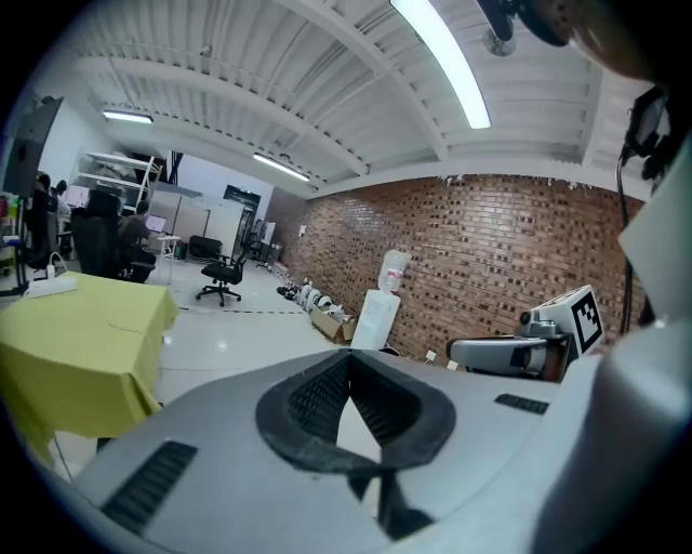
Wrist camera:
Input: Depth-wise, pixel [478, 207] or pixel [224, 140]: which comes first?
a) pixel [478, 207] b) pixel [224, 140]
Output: a
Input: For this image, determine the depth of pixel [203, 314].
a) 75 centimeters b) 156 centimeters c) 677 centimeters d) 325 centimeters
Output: b
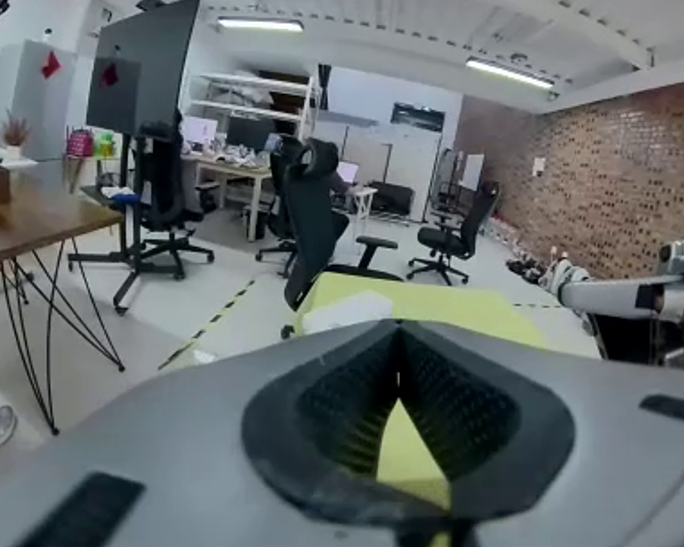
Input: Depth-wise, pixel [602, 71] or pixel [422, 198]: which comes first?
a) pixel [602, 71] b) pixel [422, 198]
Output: a
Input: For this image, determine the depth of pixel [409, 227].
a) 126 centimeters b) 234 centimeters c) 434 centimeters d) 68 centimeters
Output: c
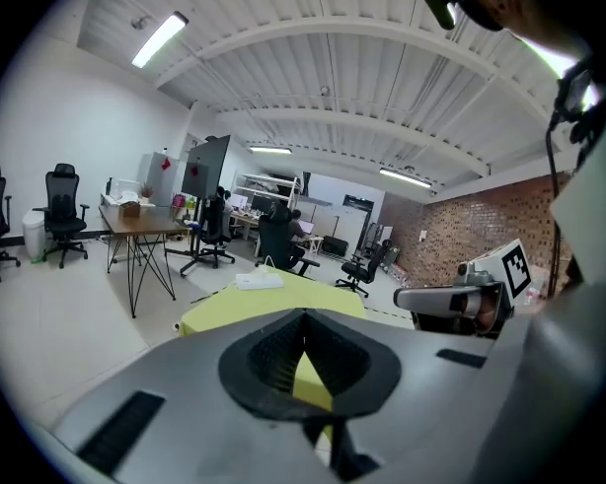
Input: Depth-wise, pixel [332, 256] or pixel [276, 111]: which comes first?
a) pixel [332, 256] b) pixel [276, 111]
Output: b
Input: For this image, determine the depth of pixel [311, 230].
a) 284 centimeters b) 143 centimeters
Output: a
